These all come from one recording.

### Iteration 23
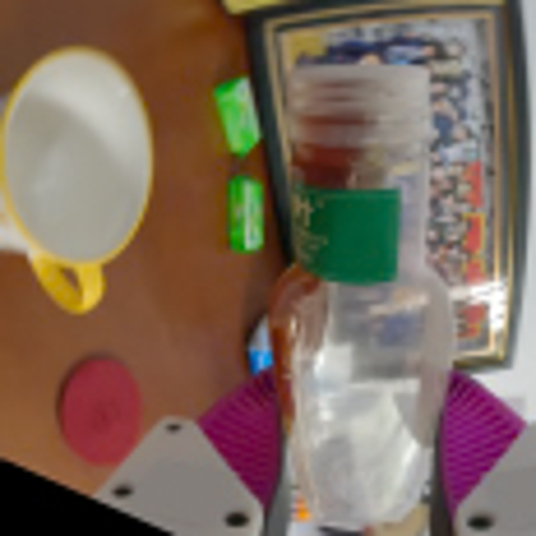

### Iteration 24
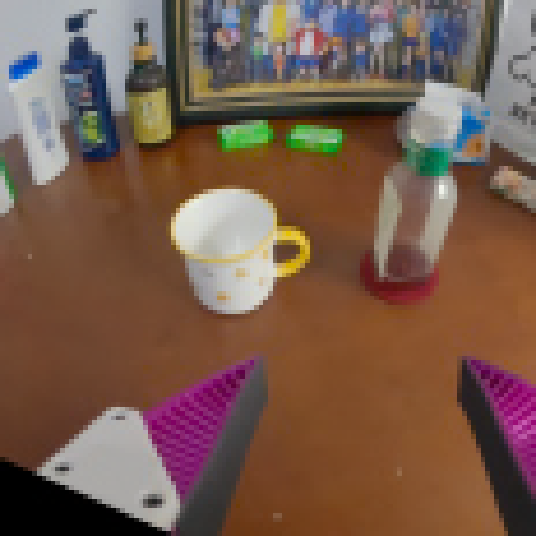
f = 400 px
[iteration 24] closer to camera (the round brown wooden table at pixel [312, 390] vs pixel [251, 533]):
Pixel [251, 533].
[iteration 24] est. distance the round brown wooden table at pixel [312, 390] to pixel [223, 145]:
39.8 centimetres.
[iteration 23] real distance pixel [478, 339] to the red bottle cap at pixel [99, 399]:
57.3 centimetres.
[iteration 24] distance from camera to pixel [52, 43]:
59.3 centimetres.
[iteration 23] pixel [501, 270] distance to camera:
52.2 centimetres.
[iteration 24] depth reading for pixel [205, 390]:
12.9 centimetres.
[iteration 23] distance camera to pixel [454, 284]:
55.6 centimetres.
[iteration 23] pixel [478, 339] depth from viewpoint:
60.0 centimetres.
